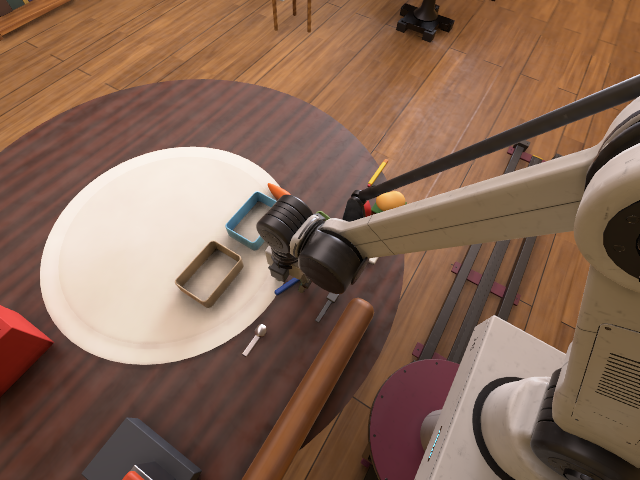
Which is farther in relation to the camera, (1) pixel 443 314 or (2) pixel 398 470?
(1) pixel 443 314

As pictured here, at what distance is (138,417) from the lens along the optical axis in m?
0.66

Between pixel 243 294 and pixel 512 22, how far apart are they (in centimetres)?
313.4

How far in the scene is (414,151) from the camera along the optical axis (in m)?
2.00

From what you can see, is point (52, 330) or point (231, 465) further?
point (52, 330)

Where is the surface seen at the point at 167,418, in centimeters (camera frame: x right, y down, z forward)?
(-29.2, 34.2, 66.4)

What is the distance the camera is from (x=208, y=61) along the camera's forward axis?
2340 mm

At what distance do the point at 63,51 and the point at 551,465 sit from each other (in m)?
3.19

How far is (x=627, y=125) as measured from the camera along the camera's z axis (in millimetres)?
214

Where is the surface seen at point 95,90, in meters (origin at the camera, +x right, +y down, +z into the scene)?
(-1.400, -0.932, 2.161)

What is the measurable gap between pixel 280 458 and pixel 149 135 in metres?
0.91

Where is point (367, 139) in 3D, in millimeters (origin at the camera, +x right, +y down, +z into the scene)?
(279, -591, 2036)

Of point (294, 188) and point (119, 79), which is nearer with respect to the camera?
point (294, 188)

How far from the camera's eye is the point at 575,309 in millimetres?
1564

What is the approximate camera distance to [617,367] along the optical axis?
304mm

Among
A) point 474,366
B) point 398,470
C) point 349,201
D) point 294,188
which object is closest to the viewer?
point 349,201

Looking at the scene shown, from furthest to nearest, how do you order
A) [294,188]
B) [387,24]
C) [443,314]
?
1. [387,24]
2. [443,314]
3. [294,188]

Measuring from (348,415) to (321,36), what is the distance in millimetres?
2469

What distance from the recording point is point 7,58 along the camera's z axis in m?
2.28

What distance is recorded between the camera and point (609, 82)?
2.38 metres

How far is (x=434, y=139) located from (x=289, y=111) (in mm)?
1252

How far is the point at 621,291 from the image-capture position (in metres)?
0.24

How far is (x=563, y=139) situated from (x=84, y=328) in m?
2.52
